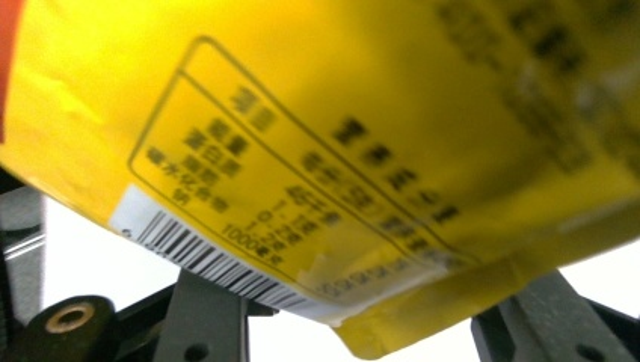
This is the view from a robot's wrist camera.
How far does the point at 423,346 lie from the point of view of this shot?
5.3 in
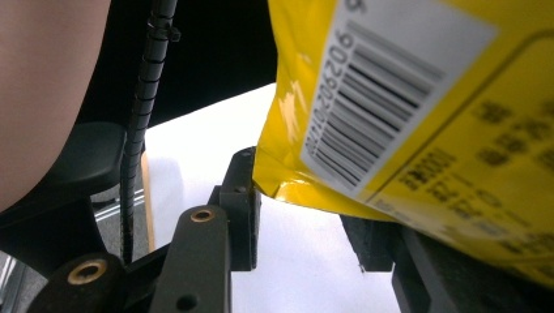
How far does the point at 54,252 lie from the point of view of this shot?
10.7 in
